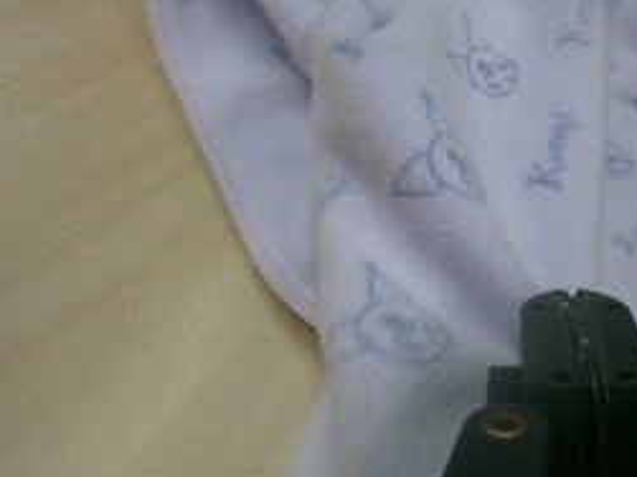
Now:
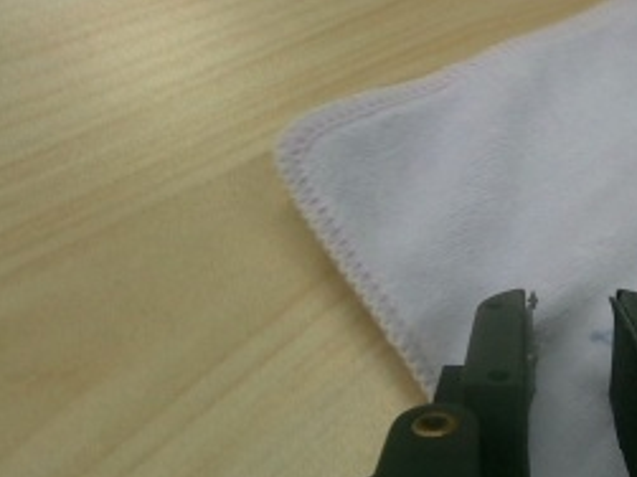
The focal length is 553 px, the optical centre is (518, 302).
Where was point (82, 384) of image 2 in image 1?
out of view
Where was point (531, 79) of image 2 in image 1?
out of view
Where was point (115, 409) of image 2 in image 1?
out of view
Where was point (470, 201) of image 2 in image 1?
out of view
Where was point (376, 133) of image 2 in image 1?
out of view
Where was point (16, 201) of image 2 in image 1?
out of view
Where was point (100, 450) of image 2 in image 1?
out of view
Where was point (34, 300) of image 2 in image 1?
out of view
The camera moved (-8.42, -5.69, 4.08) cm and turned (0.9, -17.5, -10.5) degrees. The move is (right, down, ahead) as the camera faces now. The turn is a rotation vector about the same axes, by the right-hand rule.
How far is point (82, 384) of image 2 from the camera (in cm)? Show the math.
In image 1: out of view, so can't triangulate
Depth ≈ 10.1 cm
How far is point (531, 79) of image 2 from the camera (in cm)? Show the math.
In image 1: out of view, so can't triangulate
Depth ≈ 16.2 cm
